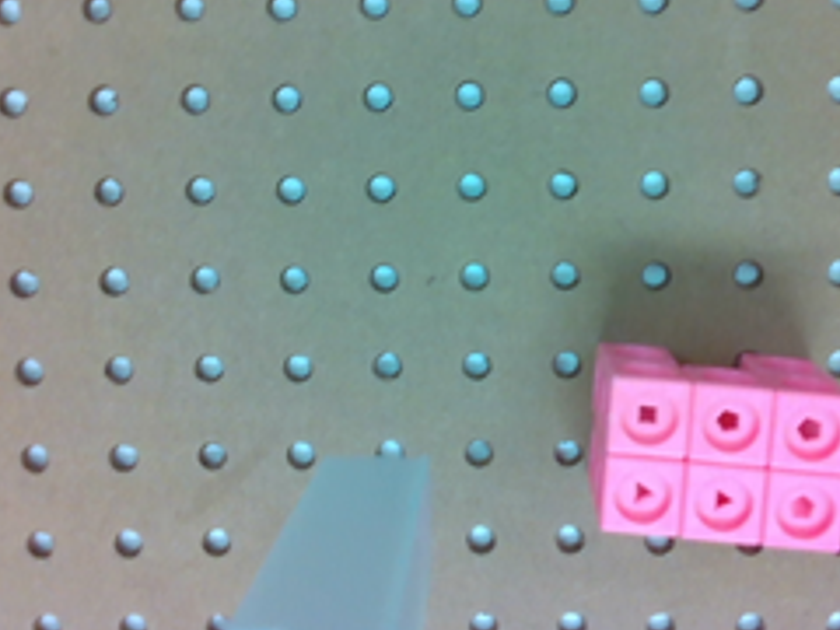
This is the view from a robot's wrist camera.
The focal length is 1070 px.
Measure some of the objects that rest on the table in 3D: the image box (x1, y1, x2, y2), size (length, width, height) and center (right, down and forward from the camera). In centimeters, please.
1. pink toy block: [595, 343, 690, 458]; [2.1, 2.1, 4.1]; [5.4, 1.9, 27.2] cm

